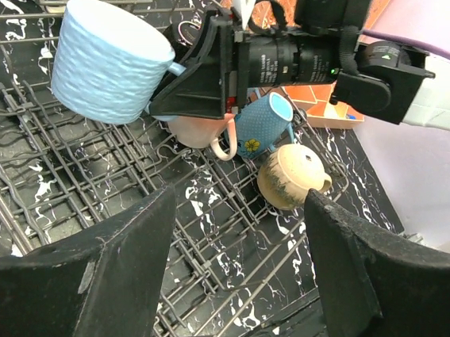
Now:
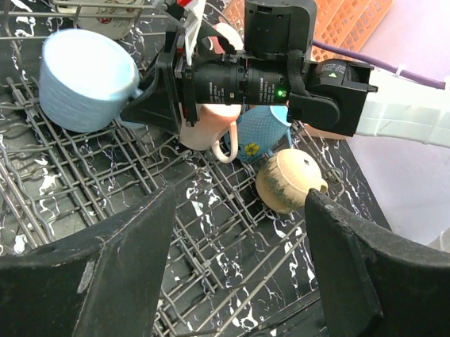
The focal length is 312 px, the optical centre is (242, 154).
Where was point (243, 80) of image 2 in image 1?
moved
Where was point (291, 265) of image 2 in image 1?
[295, 261]
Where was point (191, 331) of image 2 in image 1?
[192, 333]
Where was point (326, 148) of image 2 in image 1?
[332, 139]
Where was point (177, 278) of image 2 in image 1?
[177, 280]
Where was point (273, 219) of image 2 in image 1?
[276, 215]
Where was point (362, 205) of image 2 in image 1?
[369, 197]
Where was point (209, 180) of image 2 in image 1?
[209, 178]
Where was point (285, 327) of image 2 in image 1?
[288, 324]
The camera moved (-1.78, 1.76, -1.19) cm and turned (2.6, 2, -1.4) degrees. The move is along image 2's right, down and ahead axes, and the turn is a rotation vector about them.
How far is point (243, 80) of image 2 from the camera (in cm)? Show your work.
In image 1: it moved, so can't triangulate
Depth by eye ≈ 33.5 cm
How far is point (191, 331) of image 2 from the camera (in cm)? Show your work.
In image 1: (192, 333)
Lens distortion: small
Corrected for the turn = (192, 333) rotated by (-2.6, -2, 1.4) degrees = (175, 352)
Shift in y = 352 - 331 = 21 px
Pixels from centre = 352 - 154 = 198 px
Depth = (focal length · move down - pixels from centre · move ahead) / shift = (312 · 1.76 - 198 · (-1.19)) / 21 = (549.12 - (-235.62)) / 21 = 784.74 / 21 = 37.4 cm
